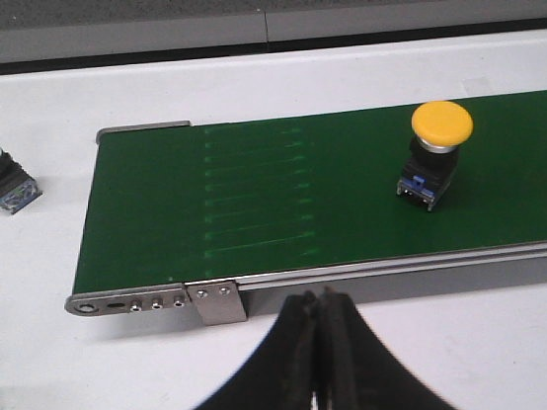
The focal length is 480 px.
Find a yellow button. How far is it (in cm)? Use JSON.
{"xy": [441, 123], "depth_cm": 30.7}
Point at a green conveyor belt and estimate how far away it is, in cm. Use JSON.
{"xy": [227, 200], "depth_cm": 36.9}
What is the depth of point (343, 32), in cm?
56.7
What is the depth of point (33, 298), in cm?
40.1
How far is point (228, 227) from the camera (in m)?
0.354
